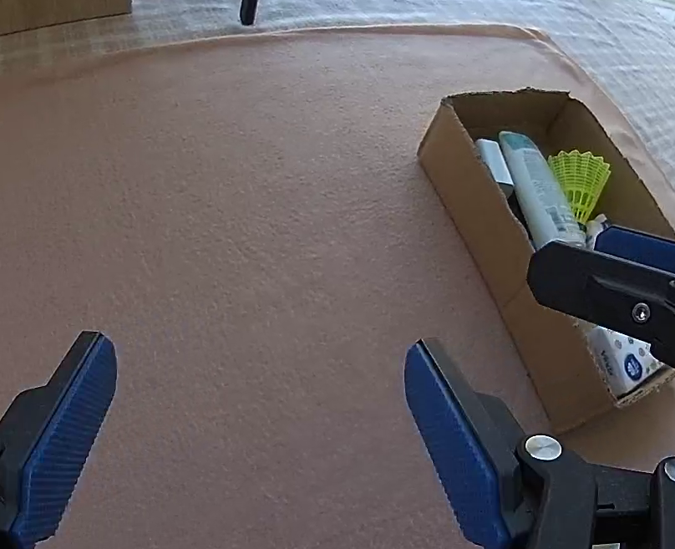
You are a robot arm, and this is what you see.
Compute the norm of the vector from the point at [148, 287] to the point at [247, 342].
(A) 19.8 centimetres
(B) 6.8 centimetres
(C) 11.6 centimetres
(B) 6.8 centimetres
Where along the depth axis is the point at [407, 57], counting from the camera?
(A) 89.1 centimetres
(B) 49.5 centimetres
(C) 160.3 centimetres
(B) 49.5 centimetres
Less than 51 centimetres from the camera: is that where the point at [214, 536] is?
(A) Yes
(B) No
(A) Yes
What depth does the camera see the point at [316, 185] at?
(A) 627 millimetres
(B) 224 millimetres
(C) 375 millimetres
(C) 375 millimetres
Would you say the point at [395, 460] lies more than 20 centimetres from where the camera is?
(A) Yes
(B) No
(A) Yes
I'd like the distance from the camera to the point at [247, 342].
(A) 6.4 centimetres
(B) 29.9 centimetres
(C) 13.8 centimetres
(B) 29.9 centimetres
